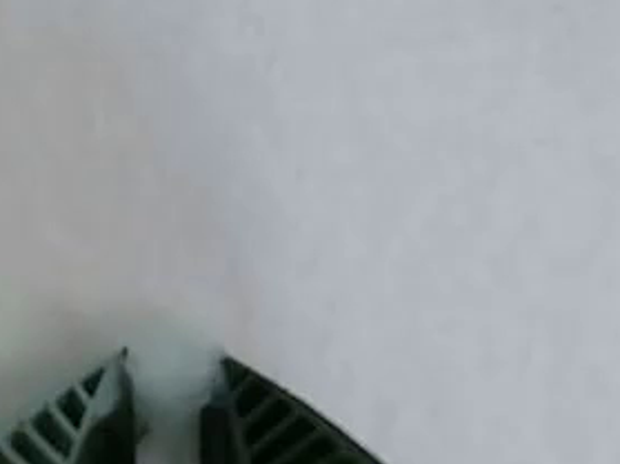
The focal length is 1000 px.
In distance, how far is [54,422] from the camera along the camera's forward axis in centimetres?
11.4

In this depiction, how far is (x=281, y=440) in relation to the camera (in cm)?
11.4

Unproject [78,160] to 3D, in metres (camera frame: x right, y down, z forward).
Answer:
(-0.035, -0.011, 0.149)

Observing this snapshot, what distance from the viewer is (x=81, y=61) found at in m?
0.149

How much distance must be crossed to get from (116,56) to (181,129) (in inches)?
0.58

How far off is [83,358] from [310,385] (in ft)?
0.116

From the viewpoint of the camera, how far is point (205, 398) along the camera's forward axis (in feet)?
0.484

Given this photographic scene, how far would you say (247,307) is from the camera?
15.5cm

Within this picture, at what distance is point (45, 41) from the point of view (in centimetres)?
14.7

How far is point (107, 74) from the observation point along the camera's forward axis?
149mm

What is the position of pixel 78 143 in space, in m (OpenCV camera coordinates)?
(-0.035, -0.013, 0.149)

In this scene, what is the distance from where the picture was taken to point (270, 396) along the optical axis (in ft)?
0.403

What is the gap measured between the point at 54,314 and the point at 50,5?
0.154 ft

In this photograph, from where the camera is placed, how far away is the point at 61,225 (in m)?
0.149

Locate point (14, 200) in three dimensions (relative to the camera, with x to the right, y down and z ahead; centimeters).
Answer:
(-4.5, -0.5, 14.8)
